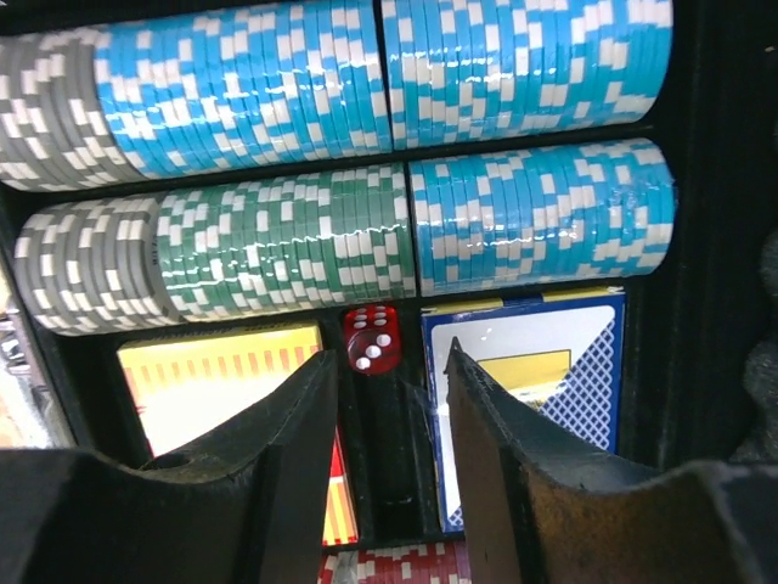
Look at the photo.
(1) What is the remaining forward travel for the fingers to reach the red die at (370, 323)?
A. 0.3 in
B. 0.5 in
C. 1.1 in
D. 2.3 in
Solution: C.
